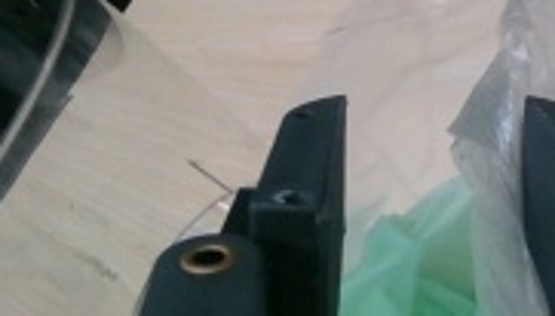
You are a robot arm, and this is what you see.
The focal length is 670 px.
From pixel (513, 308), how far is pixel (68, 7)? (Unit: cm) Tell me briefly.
Measured point to point, pixel (513, 308) and pixel (68, 7) are 15.6 cm apart.
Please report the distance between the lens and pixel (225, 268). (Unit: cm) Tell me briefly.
The z-distance from the camera to pixel (225, 268) is 6.9 cm.
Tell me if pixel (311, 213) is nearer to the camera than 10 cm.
Yes
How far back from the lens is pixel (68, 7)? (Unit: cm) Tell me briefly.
Seen from the camera, pixel (68, 7) lies at a depth of 20.0 cm.
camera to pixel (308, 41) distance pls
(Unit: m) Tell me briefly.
The range from the camera to pixel (308, 41) is 0.398 m.
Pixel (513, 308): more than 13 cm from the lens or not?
No
